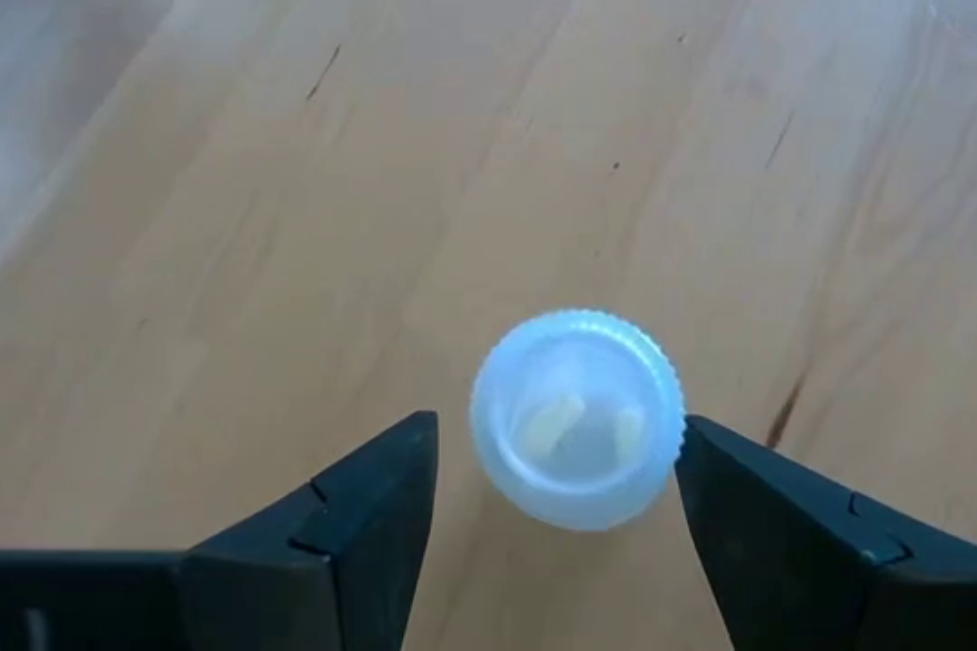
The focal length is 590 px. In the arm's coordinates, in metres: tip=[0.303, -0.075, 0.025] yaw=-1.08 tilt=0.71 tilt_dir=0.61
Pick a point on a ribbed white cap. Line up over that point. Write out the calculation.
Ribbed white cap: at (578, 420)
Going straight down, the gripper lands at: (551, 433)
Gap right in the image ≈ 0.005 m
Gap up in the image ≈ 0.001 m
Image right, in the arm's axes = (cos(yaw), sin(yaw)) = (cos(-1.08), sin(-1.08)) = (0.471, -0.882)
Image up, in the arm's axes = (-sin(yaw), cos(yaw)) = (0.882, 0.471)
Move = gap right · image right + gap up · image up = 0.005 · (0.471, -0.882) + 0.001 · (0.882, 0.471) = (0.003, -0.004) m
Goal = tip + move = (0.303, -0.075) + (0.003, -0.004) = (0.306, -0.079) m
Length of the move = √(0.003² + (-0.004)²) = 0.005 m
Lined up already (within 0.02 m)? 0.005 < 0.02, so yes
